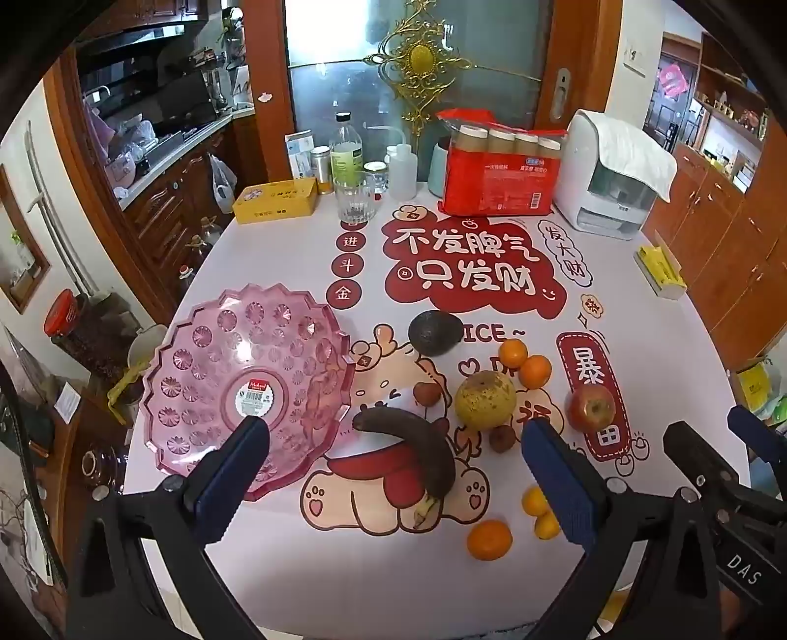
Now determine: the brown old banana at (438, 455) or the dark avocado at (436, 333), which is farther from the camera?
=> The dark avocado
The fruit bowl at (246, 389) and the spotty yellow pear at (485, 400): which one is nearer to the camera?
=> The spotty yellow pear
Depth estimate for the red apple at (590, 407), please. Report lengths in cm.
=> ~29.8cm
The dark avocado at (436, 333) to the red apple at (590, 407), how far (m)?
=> ~0.216m
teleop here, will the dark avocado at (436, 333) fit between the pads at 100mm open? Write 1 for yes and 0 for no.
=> 1
